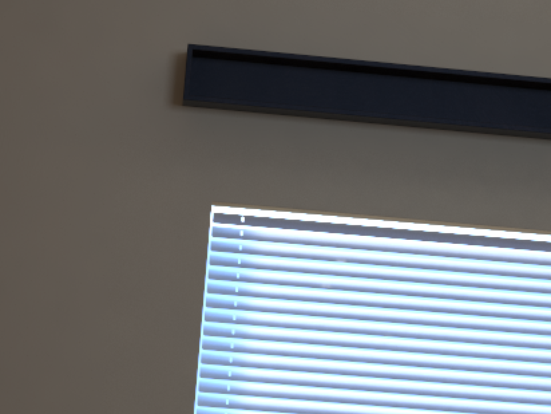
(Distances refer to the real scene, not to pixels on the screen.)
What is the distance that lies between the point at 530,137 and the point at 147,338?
1727mm

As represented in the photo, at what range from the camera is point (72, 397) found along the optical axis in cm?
463

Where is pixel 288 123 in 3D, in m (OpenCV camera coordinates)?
(0.05, -0.33, 4.74)

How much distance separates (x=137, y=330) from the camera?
4.66 metres

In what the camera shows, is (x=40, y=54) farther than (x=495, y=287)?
No

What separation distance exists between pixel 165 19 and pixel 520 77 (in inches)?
55.4

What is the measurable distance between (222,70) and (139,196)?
1.95 feet

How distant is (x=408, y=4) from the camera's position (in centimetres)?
480

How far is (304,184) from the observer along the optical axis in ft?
15.6

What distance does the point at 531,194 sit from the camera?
4.82m

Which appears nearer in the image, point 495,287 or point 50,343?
point 50,343

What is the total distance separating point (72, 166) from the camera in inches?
183

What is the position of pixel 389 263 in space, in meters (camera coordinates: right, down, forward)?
(0.49, 0.24, 5.11)

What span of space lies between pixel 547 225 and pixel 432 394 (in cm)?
89

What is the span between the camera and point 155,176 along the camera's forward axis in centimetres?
469

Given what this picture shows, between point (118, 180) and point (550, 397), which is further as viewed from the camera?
point (550, 397)

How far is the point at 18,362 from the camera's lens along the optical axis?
4.61 meters

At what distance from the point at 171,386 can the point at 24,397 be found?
1.90ft

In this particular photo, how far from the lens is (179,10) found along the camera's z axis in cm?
471

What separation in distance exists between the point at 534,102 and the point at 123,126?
164 centimetres

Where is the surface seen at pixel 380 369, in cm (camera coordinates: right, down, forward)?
(45, 70, 511)
